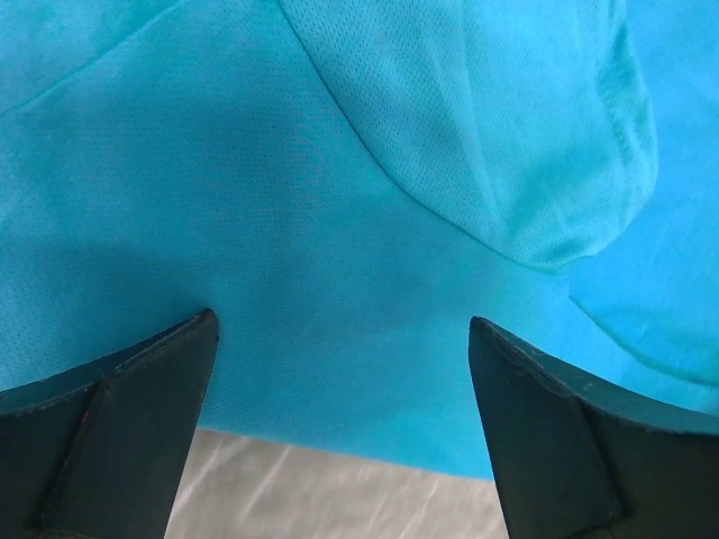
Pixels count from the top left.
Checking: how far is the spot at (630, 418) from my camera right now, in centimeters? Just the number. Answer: 6.5
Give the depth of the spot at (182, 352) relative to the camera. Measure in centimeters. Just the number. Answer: 12.1
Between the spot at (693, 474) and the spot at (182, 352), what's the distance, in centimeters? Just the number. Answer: 11.3
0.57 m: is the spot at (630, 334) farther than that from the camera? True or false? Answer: False
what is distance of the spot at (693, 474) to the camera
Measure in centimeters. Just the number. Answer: 5.1
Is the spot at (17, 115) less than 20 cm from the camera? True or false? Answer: True
